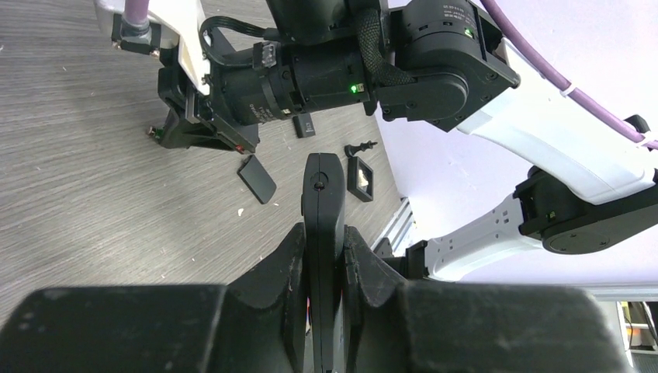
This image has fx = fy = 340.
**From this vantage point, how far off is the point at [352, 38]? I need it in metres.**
From the viewpoint of this photo, the point at [352, 38] is 0.219 m away.

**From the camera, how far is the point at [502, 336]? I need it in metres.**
Measured from the camera, the point at [502, 336] is 0.031 m away.

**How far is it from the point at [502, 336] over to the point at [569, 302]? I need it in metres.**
The straight-line distance between the point at [502, 336] and the point at [569, 302] is 0.008 m.

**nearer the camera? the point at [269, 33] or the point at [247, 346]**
Out of the point at [269, 33] and the point at [247, 346], closest to the camera is the point at [247, 346].

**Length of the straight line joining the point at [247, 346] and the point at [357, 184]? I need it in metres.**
The Euclidean distance from the point at [247, 346] to the point at [357, 184] measures 0.589 m.

